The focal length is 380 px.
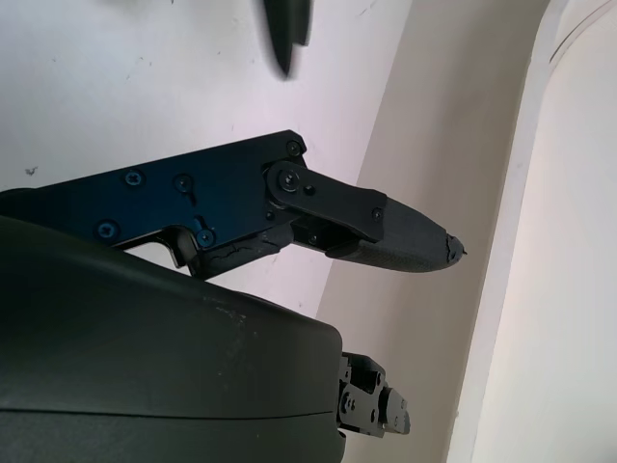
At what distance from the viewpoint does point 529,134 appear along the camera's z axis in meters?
0.730

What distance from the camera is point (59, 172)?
0.672 ft

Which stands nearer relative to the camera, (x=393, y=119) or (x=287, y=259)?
(x=287, y=259)

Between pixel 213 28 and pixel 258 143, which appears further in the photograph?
pixel 213 28

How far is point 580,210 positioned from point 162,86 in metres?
0.929

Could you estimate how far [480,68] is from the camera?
35.66 inches

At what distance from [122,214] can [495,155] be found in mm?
887

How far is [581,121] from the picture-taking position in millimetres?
886

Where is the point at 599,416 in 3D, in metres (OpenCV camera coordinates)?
(0.598, 0.388, 0.795)

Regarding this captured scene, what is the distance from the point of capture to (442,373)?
722 millimetres

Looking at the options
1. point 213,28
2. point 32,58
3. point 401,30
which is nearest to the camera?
point 32,58

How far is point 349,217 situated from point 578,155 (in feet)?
3.289

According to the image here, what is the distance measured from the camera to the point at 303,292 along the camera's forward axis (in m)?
0.606

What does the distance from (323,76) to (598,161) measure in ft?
2.473

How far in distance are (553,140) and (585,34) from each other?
28.2 centimetres

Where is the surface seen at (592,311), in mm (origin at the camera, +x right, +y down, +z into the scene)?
(607, 172, 825)

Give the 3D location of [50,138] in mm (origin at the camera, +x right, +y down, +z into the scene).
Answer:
(-141, -50, 199)

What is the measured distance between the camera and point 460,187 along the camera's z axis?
2.871ft

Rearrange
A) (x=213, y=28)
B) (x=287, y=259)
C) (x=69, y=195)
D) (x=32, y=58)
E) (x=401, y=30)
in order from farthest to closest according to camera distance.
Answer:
1. (x=401, y=30)
2. (x=287, y=259)
3. (x=213, y=28)
4. (x=32, y=58)
5. (x=69, y=195)

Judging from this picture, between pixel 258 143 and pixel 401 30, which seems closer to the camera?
pixel 258 143

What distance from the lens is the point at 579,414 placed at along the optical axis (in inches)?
31.33

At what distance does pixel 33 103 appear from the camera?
189 mm

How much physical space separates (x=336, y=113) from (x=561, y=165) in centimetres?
62.3
